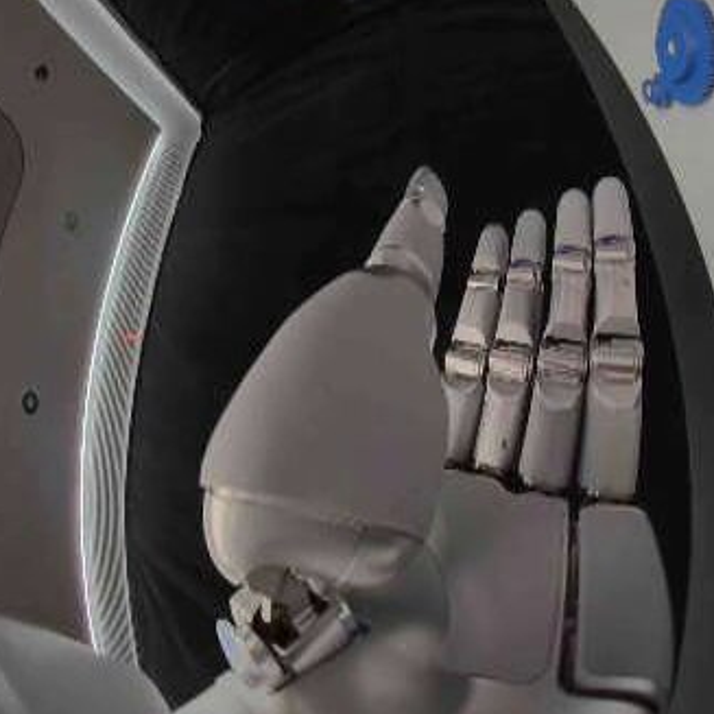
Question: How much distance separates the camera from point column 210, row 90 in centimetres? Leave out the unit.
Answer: 144.8

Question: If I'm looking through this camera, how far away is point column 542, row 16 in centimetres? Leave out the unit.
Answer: 58.5

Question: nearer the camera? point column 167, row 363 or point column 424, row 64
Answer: point column 424, row 64

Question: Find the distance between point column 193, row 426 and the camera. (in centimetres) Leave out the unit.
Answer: 103.5

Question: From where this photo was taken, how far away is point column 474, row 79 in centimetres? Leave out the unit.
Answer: 68.6

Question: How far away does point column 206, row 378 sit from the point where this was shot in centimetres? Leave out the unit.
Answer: 103.6

